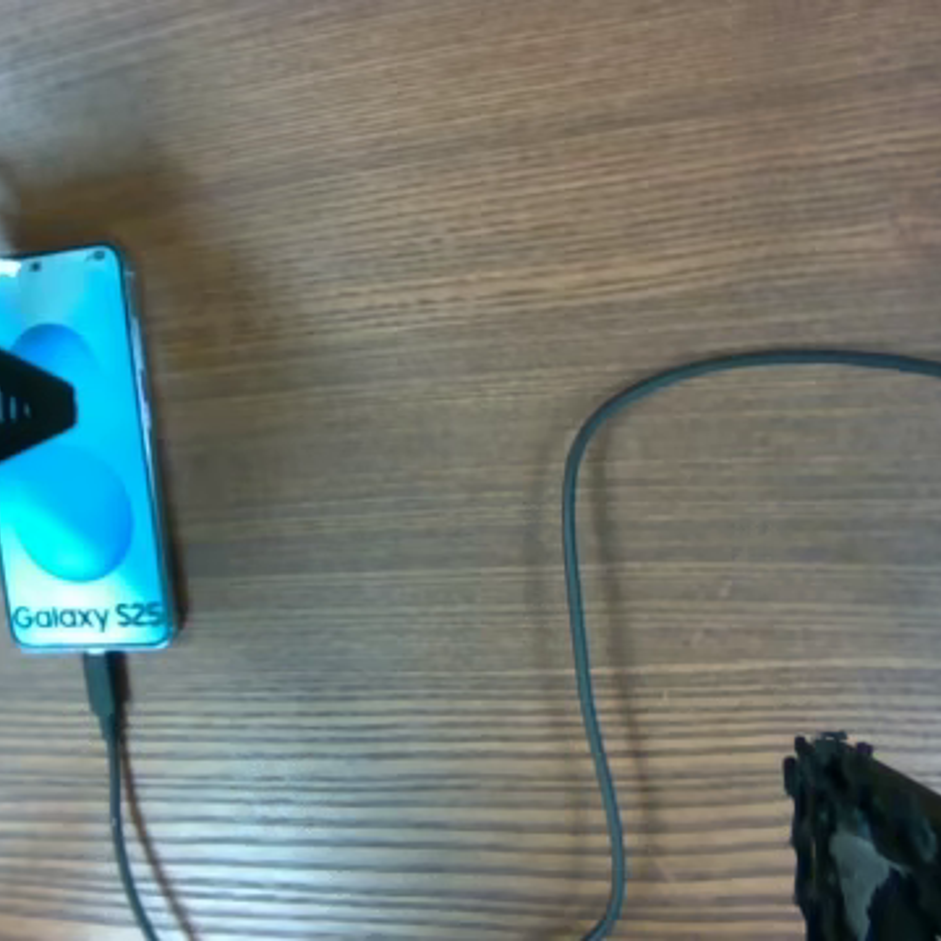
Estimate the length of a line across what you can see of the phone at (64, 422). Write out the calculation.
True span ≈ 14.5 cm
Edges: (35, 254), (105, 650)
Apparent span = √((105 − 35)² + (650 − 254)²) = 402 px
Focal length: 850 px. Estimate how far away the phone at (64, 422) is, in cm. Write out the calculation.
Distance from the camera = focal length × true span ÷ apparent span = 850 × 14.5 ÷ 402 = 30.7 cm
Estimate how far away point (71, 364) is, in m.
0.302
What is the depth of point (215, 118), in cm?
28.8
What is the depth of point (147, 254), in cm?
30.0
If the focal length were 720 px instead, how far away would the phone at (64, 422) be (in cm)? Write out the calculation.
Distance from the camera = focal length × true span ÷ apparent span = 720 × 14.5 ÷ 402 = 26.0 cm
